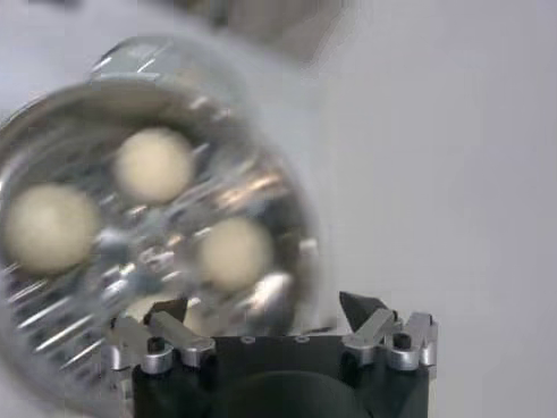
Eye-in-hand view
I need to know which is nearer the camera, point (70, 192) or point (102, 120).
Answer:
point (70, 192)
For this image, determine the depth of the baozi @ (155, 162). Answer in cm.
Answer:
35.6
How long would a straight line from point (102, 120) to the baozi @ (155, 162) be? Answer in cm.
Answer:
7.4
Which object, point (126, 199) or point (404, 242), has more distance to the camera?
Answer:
point (404, 242)
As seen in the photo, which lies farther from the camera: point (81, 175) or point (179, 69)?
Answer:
point (179, 69)
